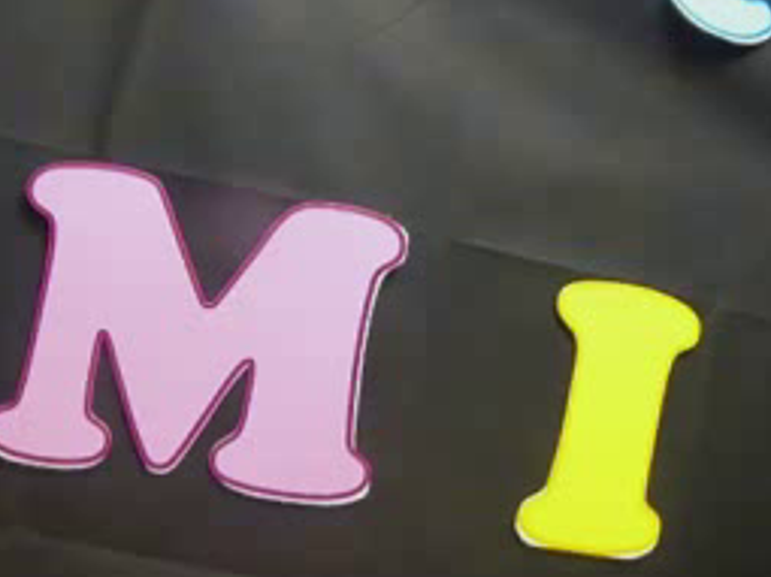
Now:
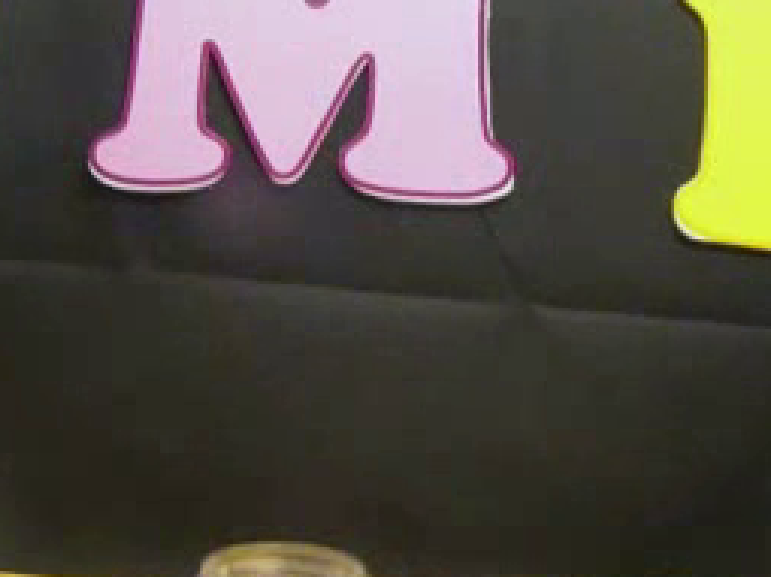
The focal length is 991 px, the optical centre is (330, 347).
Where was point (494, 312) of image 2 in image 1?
out of view
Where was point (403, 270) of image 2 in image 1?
[257, 556]
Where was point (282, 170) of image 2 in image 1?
[157, 460]
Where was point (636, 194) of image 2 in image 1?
[483, 502]
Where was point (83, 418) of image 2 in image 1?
out of view
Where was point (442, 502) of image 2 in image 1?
out of view
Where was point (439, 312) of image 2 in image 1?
out of view
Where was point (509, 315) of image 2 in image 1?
out of view
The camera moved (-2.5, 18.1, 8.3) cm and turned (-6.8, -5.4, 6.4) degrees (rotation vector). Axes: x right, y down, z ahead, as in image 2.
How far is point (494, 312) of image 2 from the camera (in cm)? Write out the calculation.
Same point in image 1: out of view, so can't triangulate
Depth ≈ 78.9 cm
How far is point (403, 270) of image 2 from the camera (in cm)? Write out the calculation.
Same point in image 1: (257, 556)
Lens distortion: too large to triangulate
Depth ≈ 78.4 cm
